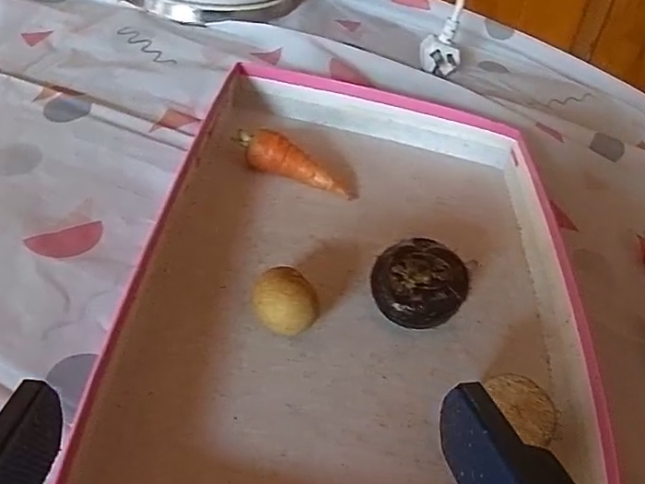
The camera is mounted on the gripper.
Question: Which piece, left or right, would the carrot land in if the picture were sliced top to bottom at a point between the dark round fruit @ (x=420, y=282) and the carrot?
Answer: left

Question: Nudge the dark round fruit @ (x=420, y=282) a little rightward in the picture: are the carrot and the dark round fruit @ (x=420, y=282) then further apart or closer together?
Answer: further apart

